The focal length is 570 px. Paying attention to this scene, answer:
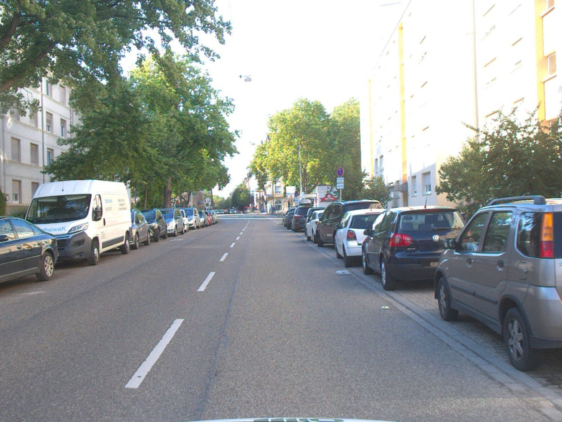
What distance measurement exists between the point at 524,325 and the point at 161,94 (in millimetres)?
53172

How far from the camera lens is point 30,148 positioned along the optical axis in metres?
44.9

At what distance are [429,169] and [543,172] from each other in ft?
51.3

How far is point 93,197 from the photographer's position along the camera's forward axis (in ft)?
54.1

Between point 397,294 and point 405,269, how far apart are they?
21.8 inches

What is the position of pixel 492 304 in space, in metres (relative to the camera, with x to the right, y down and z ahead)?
(2.26, 0.95, 6.12)

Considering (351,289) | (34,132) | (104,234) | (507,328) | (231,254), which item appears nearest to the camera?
(507,328)

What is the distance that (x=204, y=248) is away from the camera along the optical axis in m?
21.3

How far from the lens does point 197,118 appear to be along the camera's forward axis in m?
58.5

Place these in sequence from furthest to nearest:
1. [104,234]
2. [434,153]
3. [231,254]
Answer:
[434,153] → [231,254] → [104,234]

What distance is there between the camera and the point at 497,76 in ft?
99.8

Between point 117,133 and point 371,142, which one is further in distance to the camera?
point 371,142

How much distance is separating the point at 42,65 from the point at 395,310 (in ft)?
56.0

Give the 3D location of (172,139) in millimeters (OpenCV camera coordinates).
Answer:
(-9325, -5879, 48642)

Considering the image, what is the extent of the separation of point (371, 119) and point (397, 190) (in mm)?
20135

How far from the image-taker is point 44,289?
34.6 feet

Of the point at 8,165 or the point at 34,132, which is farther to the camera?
the point at 34,132

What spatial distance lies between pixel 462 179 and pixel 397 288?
19.4 m

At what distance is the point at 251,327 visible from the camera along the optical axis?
7140 millimetres

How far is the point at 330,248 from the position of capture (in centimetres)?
2134

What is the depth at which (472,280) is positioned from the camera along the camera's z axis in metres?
6.66

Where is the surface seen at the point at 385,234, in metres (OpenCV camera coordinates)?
(1.96, 0.41, 10.64)

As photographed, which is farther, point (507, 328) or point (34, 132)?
point (34, 132)
